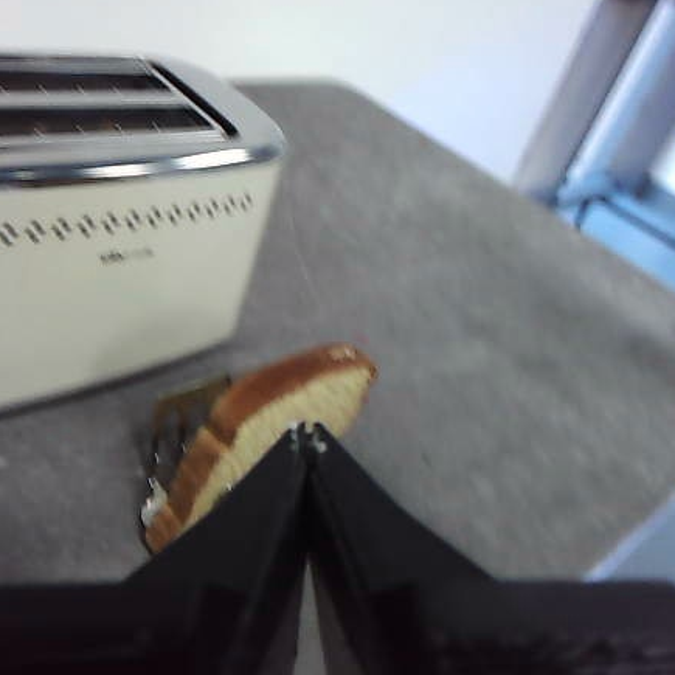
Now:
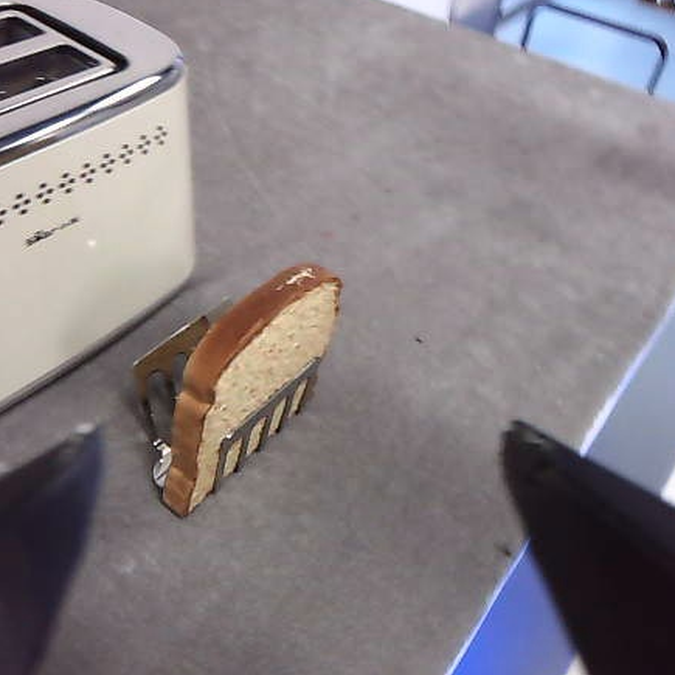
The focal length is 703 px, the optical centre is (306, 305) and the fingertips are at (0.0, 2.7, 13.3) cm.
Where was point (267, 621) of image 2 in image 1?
out of view
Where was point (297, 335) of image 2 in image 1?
[322, 408]
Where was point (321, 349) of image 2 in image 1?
[338, 432]
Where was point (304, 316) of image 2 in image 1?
[335, 391]
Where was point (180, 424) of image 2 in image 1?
[191, 459]
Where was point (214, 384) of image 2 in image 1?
[238, 425]
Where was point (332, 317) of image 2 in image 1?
[357, 404]
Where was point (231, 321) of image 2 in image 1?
[269, 374]
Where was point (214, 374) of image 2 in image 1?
[241, 416]
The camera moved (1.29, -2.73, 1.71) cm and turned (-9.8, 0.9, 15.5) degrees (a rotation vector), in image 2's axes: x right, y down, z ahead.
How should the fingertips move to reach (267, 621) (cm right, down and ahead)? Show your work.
Same point in image 1: out of view, so can't triangulate
Depth ~ 36.1 cm
Right of the camera = (x - centre x) * depth / focal length = (267 - 306) * 36.1 / 703 = -2.0 cm
Down from the camera = (y - centre y) * depth / focal length = (621 - 305) * 36.1 / 703 = 16.2 cm
Offset = (right, down, depth) - fingertips = (-2.0, 16.2, 36.1) - (0.0, 2.7, 13.3) = (-2.0, 13.5, 22.8) cm
Between the fingers? no
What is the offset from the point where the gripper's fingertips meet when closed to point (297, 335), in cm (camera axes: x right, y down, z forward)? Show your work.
Same point in image 1: (322, 408)
Lens distortion: small
Without the rotation = (322, 408) rotated by (9.8, -0.9, -15.5) degrees = (322, 282)
Parallax in y = 282 - 335 = -53 px
Pixels from centre = 282 - 305 = -23 px
Depth = (focal length * move down - pixels from centre * move ahead) / parallax = (703 * (-2.73) - (-23) * 1.71) / (-53) = (-1919.19 - (-39.33)) / (-53) = -1879.86 / (-53) = 35.5 cm
Right of the camera = (x - centre x) * depth / focal length = (297 - 306) * 35.5 / 703 = -0.5 cm
Down from the camera = (y - centre y) * depth / focal length = (335 - 305) * 35.5 / 703 = 1.5 cm
Offset = (right, down, depth) - fingertips = (-0.5, 1.5, 35.5) - (0.0, 2.7, 13.3) = (-0.5, -1.2, 22.2) cm
Between the fingers? no
